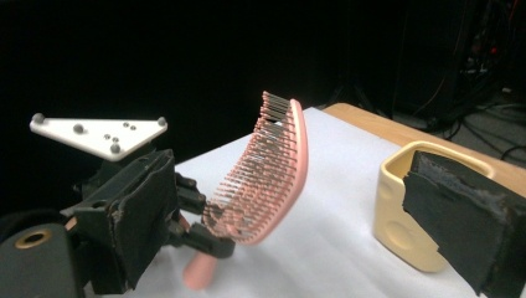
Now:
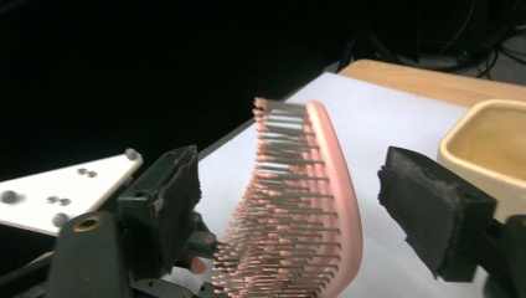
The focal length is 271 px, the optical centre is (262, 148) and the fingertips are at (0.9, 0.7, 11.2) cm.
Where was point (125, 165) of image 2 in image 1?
[155, 128]
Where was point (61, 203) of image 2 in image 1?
[113, 140]
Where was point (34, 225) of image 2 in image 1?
[97, 148]
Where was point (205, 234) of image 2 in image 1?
[198, 194]
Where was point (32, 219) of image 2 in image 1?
[95, 145]
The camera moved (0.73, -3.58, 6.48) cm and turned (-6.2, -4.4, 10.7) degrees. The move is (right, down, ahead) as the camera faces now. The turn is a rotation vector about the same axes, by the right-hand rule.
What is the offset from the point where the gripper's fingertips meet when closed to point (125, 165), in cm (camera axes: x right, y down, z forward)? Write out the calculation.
Match in image 1: (155, 128)
Lens distortion: small
Corrected for the turn = (155, 128) rotated by (6.2, 4.4, -10.7) degrees = (173, 117)
Shift in x = 173 − 125 = 48 px
Pixels from centre = 173 − 262 = -89 px
Depth = (focal length × move right − pixels from centre × move ahead) / shift = (271 × 0.73 − (-89) × 6.48) / 48 = (197.83 − (-576.72)) / 48 = 774.55 / 48 = 16.1 cm
Right of the camera = (x − centre x) × depth / focal length = (125 − 262) × 16.1 / 271 = -8.1 cm
Down from the camera = (y − centre y) × depth / focal length = (165 − 148) × 16.1 / 271 = 1.0 cm
Offset = (right, down, depth) − fingertips = (-8.1, 1.0, 16.1) − (0.9, 0.7, 11.2) = (-9.0, 0.3, 4.9) cm
Would the fingertips close on that exact spot? no
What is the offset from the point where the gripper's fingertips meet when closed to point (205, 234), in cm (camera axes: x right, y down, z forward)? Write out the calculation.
Match in image 1: (198, 194)
Lens distortion: small
Corrected for the turn = (198, 194) rotated by (6.2, 4.4, -10.7) degrees = (227, 173)
Shift in y = 173 − 234 = -61 px
Pixels from centre = 173 − 148 = 25 px
Depth = (focal length × move down − pixels from centre × move ahead) / shift = (271 × (-3.58) − 25 × 6.48) / (-61) = (-970.18 − 162) / (-61) = -1132.18 / (-61) = 18.6 cm
Right of the camera = (x − centre x) × depth / focal length = (205 − 262) × 18.6 / 271 = -3.9 cm
Down from the camera = (y − centre y) × depth / focal length = (234 − 148) × 18.6 / 271 = 5.9 cm
Offset = (right, down, depth) − fingertips = (-3.9, 5.9, 18.6) − (0.9, 0.7, 11.2) = (-4.8, 5.2, 7.4) cm
Would the fingertips close on that exact spot? no
